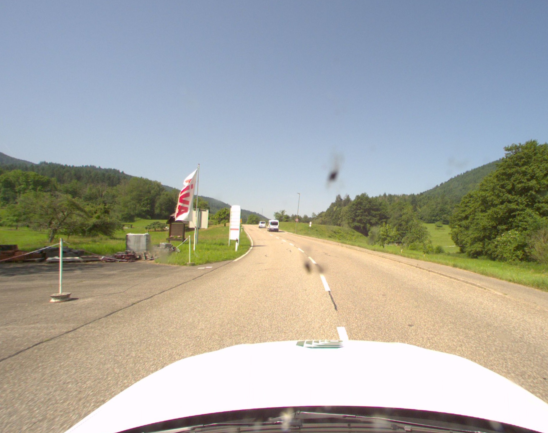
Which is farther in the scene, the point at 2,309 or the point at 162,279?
the point at 162,279

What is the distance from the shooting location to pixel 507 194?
134 ft

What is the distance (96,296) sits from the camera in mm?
7314

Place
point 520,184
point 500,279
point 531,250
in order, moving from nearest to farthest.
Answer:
point 500,279 → point 531,250 → point 520,184

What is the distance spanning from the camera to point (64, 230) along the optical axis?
48.3 metres

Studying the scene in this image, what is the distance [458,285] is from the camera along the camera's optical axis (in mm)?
7018

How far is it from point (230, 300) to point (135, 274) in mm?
5970

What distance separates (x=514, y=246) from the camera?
3737cm

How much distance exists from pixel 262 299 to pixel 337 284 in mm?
2507

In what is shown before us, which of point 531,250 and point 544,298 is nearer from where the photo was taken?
point 544,298

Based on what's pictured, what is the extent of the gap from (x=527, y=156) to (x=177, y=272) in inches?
2071

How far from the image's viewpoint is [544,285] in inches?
249

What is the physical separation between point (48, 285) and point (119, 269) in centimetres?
322

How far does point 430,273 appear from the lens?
29.8 feet

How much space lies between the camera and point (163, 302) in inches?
258

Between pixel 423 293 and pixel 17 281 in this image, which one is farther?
pixel 17 281

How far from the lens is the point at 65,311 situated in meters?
6.03

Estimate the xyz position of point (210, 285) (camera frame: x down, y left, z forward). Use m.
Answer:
(1.96, 1.74, 8.40)

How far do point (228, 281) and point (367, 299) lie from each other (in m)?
4.45

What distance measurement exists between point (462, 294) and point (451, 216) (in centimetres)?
6425

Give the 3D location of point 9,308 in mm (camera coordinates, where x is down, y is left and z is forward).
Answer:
(1809, 5102, 6400)

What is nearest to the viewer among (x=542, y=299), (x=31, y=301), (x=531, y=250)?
(x=542, y=299)

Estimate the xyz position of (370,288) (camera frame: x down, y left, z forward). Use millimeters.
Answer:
(1885, -2579, 7203)
